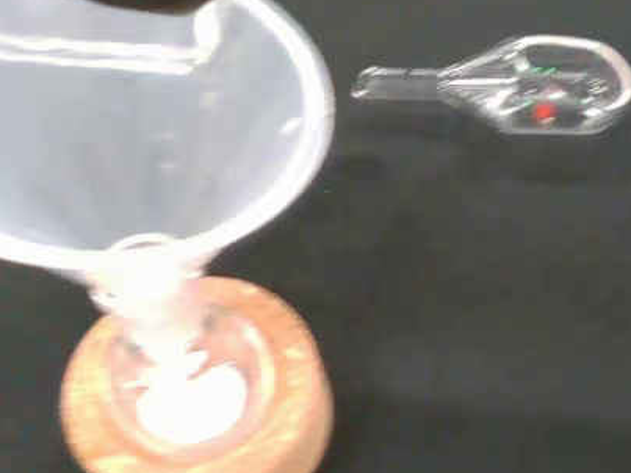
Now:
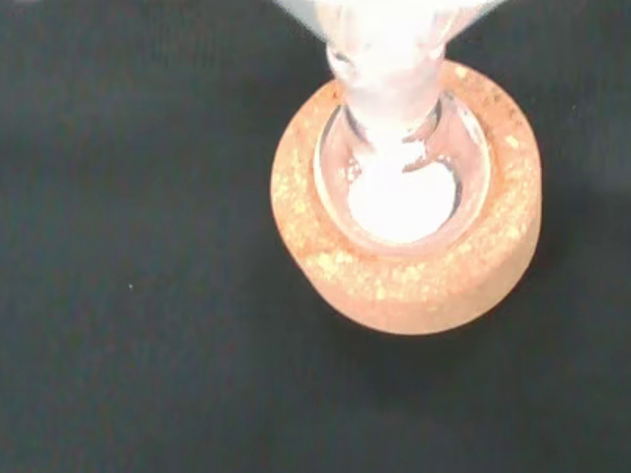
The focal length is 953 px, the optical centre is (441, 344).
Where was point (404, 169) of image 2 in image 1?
[188, 377]
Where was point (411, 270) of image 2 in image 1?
[193, 471]
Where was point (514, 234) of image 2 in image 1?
[291, 437]
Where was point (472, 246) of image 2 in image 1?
[251, 448]
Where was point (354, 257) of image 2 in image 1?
[139, 460]
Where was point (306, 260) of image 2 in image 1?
[91, 463]
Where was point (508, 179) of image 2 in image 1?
[289, 386]
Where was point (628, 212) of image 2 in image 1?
[410, 414]
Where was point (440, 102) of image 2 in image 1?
[212, 319]
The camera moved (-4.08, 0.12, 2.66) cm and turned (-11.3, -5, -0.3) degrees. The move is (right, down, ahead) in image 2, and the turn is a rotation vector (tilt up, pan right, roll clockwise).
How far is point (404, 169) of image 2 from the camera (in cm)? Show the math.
Same point in image 1: (188, 377)
Lens distortion: small
With the camera's turn undone = (188, 377) rotated by (11.3, 5, 0.3) degrees = (273, 188)
Shift in x = 273 - 404 = -131 px
Pixels from centre = 273 - 441 = -168 px
Depth = (focal length * move right - pixels from centre * move ahead) / shift = (953 * (-4.08) - (-168) * 2.66) / (-131) = (-3888.24 - (-446.88)) / (-131) = -3441.36 / (-131) = 26.3 cm
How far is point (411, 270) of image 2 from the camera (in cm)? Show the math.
Same point in image 1: (193, 471)
Lens distortion: small
With the camera's turn undone = (193, 471) rotated by (11.3, 5, 0.3) degrees = (281, 280)
Shift in x = 281 - 411 = -130 px
Pixels from centre = 281 - 441 = -160 px
Depth = (focal length * move right - pixels from centre * move ahead) / shift = (953 * (-4.08) - (-160) * 2.66) / (-130) = (-3888.24 - (-425.6)) / (-130) = -3462.64 / (-130) = 26.6 cm
